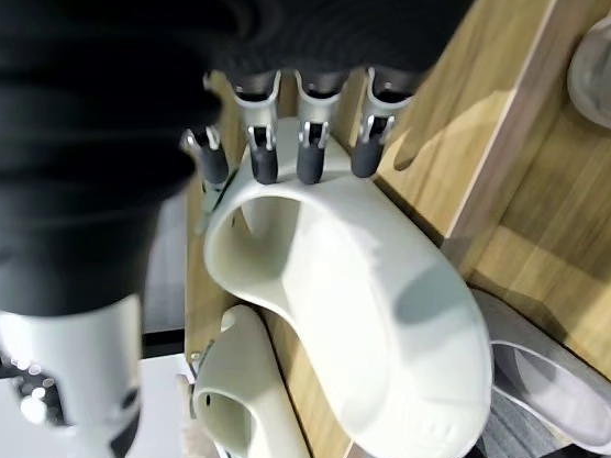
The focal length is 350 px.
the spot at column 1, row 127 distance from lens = 1.8 in.
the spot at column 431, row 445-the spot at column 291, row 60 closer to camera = The spot at column 291, row 60.
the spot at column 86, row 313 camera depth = 2.4 in.
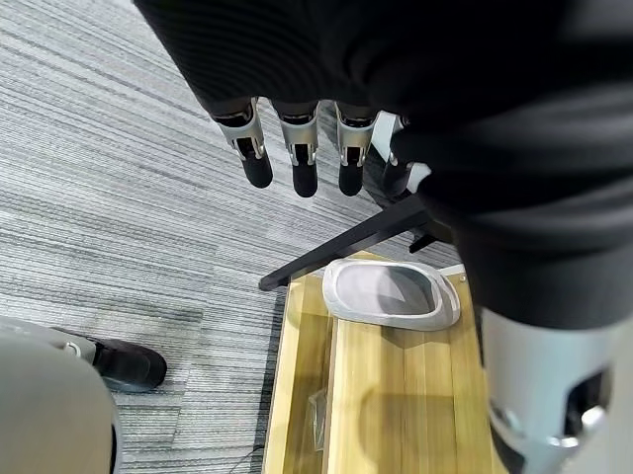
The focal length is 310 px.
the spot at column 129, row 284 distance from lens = 22.7 in.
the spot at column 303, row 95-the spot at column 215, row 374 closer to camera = The spot at column 303, row 95.
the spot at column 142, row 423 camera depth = 20.9 in.
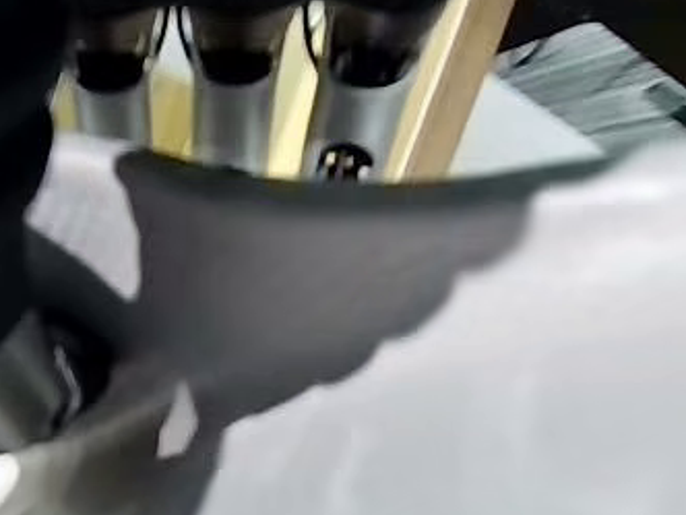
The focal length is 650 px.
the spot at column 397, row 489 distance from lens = 3.5 in.
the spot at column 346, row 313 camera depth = 4.0 in.
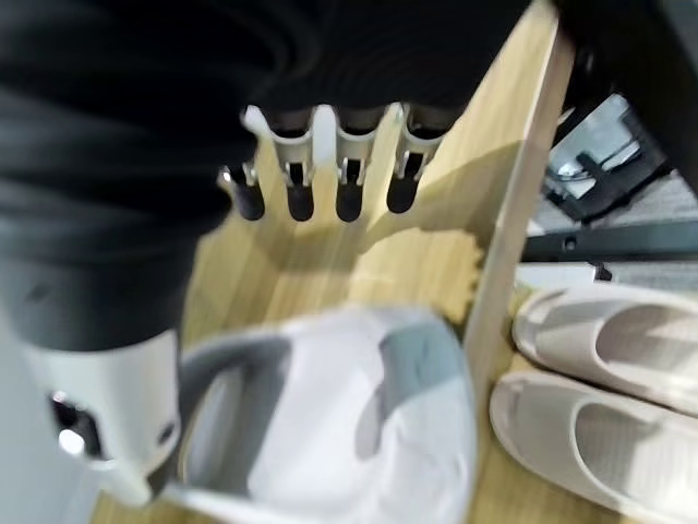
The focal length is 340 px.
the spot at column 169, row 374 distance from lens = 3.1 in.
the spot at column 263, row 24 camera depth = 1.8 in.
